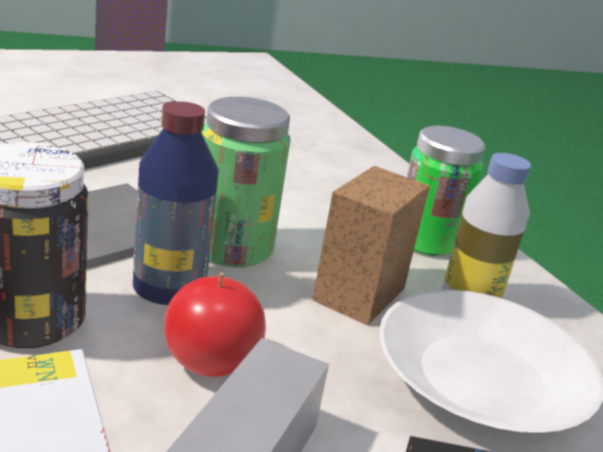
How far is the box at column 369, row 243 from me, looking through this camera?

approx. 57.2 cm

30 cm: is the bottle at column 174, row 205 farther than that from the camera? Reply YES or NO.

YES

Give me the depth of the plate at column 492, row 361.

approx. 57.6 cm

